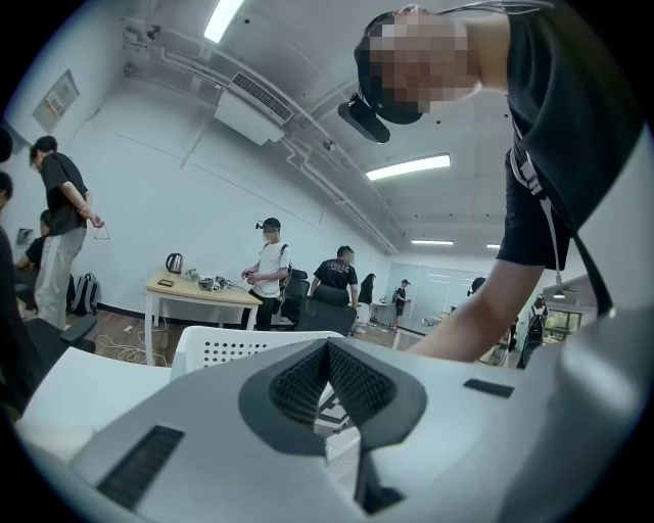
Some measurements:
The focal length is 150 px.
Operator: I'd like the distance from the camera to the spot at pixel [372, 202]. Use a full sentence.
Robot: Looking through the camera, the spot at pixel [372, 202] is about 4391 millimetres away.
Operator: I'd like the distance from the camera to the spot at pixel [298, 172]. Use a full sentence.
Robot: Looking through the camera, the spot at pixel [298, 172] is about 2869 millimetres away.
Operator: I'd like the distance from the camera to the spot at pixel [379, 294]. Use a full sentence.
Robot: Looking through the camera, the spot at pixel [379, 294] is about 5737 millimetres away.
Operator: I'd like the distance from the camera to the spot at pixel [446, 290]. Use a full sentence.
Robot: Looking through the camera, the spot at pixel [446, 290] is about 4306 millimetres away.
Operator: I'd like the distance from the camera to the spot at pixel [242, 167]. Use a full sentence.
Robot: Looking through the camera, the spot at pixel [242, 167] is about 2072 millimetres away.
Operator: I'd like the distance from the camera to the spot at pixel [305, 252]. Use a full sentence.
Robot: Looking through the camera, the spot at pixel [305, 252] is about 3154 millimetres away.
